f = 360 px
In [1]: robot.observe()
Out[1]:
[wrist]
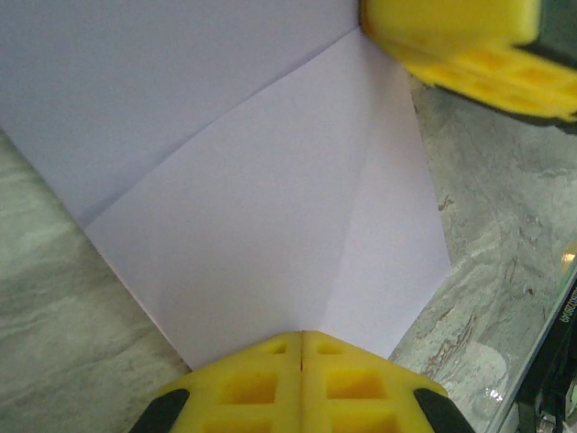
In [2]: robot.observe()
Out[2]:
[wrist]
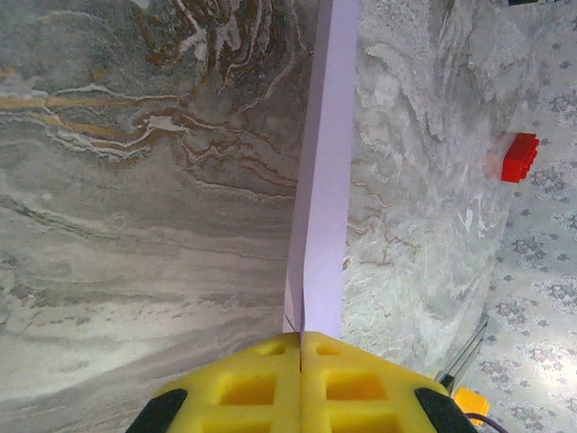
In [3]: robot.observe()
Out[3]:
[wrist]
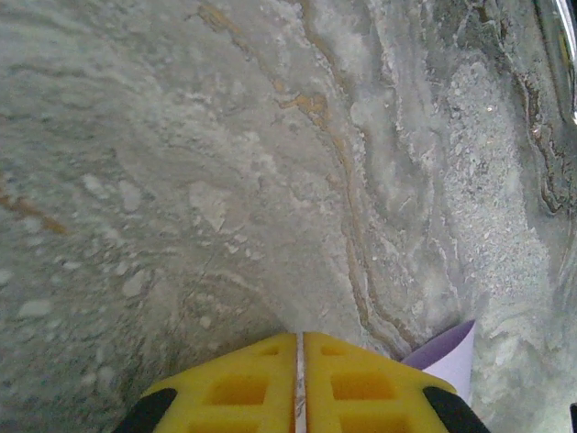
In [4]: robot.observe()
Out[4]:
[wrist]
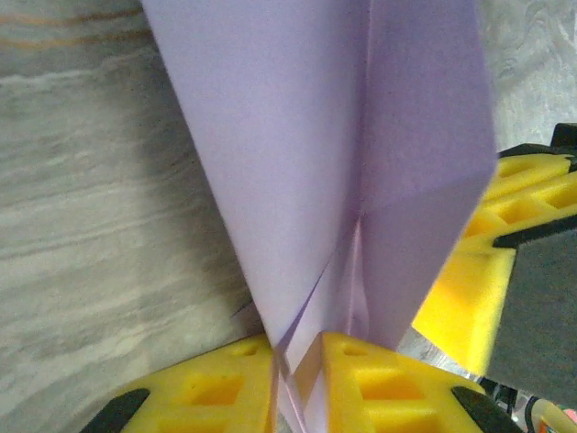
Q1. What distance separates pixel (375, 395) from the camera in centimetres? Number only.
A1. 7.1

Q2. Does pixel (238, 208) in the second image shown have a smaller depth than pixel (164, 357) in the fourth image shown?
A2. no

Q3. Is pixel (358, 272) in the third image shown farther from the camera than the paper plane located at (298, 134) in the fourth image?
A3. yes

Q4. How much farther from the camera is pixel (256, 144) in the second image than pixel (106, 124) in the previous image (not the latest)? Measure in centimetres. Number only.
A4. 5.7

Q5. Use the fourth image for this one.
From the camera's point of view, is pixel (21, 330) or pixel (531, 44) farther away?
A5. pixel (531, 44)

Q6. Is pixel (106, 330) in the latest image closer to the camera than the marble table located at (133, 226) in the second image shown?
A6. yes

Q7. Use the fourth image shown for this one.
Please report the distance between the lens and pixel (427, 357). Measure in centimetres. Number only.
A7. 17.5

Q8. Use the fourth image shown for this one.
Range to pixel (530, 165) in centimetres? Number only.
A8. 10.3

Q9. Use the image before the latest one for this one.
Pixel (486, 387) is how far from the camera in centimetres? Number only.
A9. 17.9

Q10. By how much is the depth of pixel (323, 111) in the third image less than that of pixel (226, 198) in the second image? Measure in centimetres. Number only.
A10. 2.7

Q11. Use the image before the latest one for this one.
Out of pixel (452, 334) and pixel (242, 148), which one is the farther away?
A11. pixel (452, 334)

